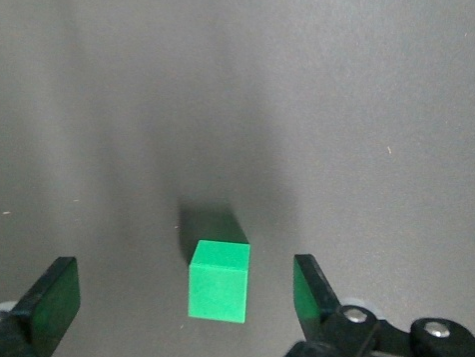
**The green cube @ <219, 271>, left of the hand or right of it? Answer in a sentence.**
The green cube @ <219, 271> is positioned to the gripper's right.

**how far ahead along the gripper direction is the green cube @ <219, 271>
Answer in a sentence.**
To be level with the green cube @ <219, 271>, the gripper must still advance 6.2cm.

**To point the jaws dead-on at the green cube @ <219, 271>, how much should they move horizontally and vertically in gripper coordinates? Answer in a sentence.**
The in-plane displacement from the gripper axis to the green cube @ <219, 271> amounts to 1.5cm right and 2.3cm down.

